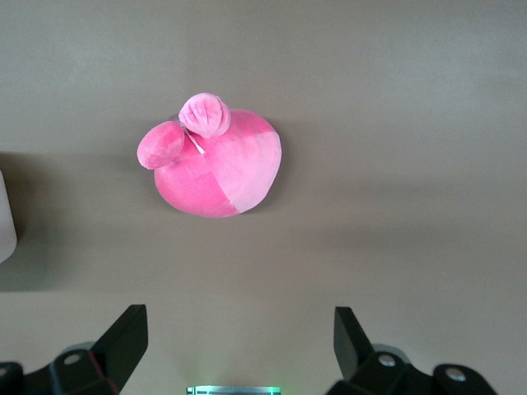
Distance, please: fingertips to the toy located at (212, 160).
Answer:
0.245m.
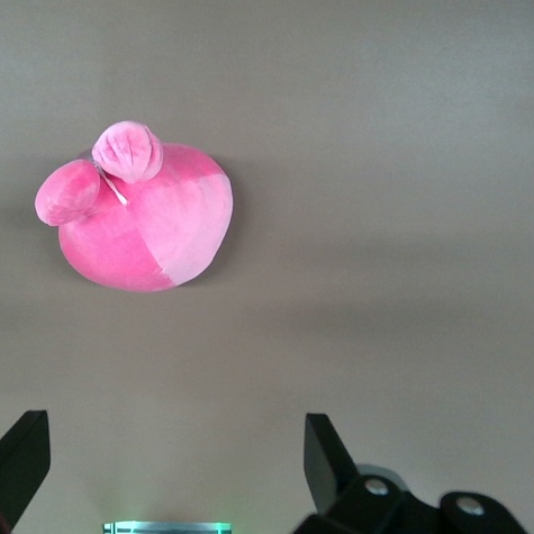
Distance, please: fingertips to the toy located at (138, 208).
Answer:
0.244m.
